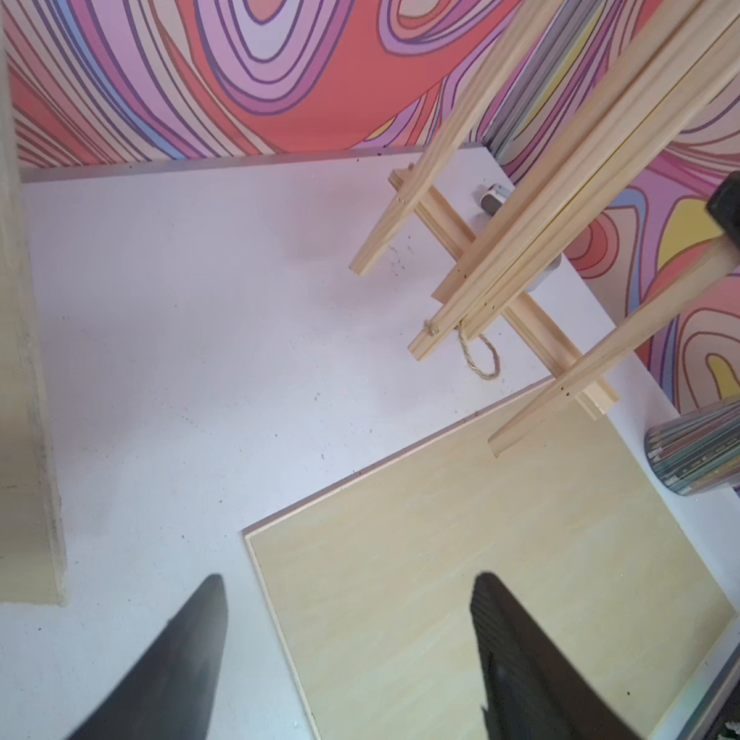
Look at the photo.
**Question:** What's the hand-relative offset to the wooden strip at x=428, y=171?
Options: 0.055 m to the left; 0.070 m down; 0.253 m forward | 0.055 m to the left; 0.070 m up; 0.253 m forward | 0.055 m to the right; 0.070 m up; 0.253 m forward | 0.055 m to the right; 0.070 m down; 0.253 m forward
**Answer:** 0.055 m to the right; 0.070 m up; 0.253 m forward

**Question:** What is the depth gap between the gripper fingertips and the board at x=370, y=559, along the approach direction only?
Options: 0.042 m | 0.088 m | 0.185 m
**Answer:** 0.185 m

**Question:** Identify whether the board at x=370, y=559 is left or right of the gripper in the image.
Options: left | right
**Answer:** right

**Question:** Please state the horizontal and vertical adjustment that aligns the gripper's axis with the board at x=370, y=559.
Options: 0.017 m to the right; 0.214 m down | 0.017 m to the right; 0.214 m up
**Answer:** 0.017 m to the right; 0.214 m down

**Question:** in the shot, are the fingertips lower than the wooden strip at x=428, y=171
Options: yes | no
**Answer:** yes

